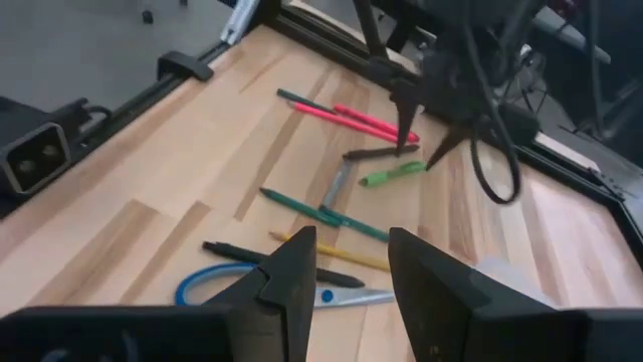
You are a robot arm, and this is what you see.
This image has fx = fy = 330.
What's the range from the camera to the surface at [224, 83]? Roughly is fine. 41 cm
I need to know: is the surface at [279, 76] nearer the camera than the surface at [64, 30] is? yep
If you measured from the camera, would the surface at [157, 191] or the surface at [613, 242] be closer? the surface at [157, 191]
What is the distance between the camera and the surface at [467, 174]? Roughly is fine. 50 cm
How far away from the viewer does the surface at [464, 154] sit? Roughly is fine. 53 cm
